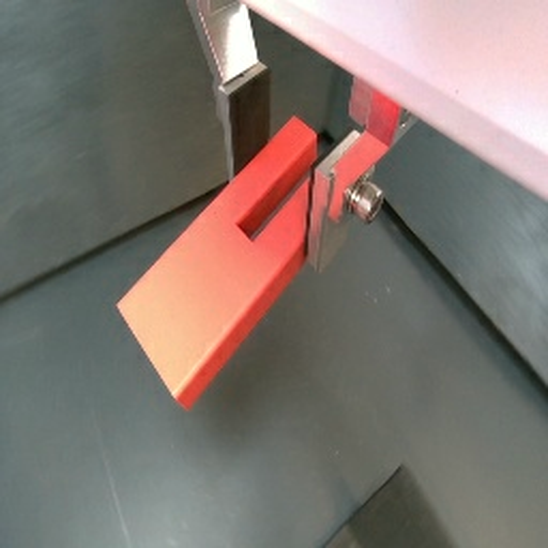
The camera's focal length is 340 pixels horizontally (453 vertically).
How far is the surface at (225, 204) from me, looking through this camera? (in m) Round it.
0.14 meters
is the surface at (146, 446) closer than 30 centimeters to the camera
Yes
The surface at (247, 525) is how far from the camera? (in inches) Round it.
7 inches
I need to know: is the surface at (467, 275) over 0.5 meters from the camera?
No
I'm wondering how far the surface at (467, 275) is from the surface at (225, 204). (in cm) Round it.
19 centimeters
